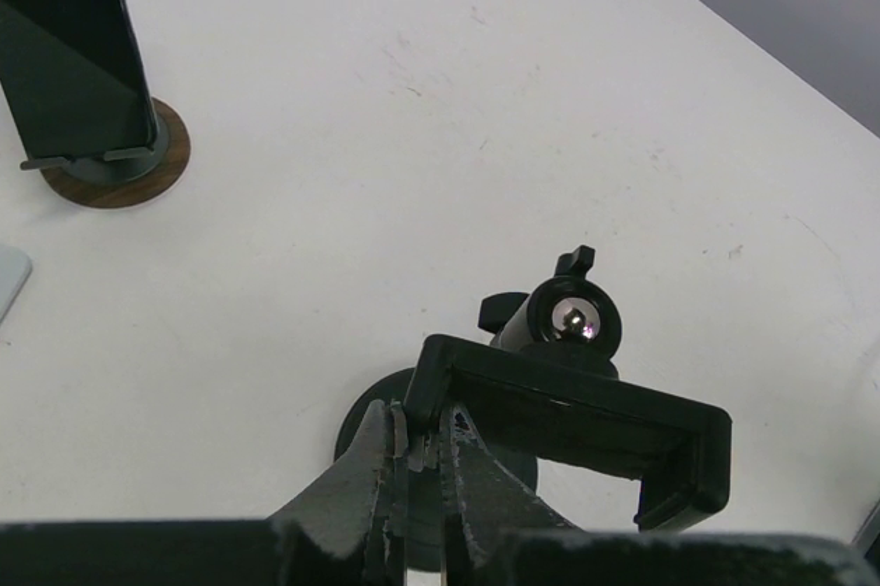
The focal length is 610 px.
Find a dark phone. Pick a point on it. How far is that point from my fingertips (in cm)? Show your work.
Where the fingertips would meet: at (428, 416), depth ≈ 14.9 cm
Dark phone: at (62, 45), depth ≈ 31.3 cm
Forward = object depth - fingertip depth = 31.3 - 14.9 = 16.4 cm
Right of the fingertips ≈ -19.3 cm
Down from the fingertips ≈ -17.3 cm
Distance = sqrt(forward^2 + right^2 + down^2) = sqrt(16.4^2 + (-19.3)^2 + (-17.3)^2) = 30.7 cm
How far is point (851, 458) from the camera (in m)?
0.380
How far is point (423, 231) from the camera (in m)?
0.405
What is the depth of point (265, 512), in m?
0.319
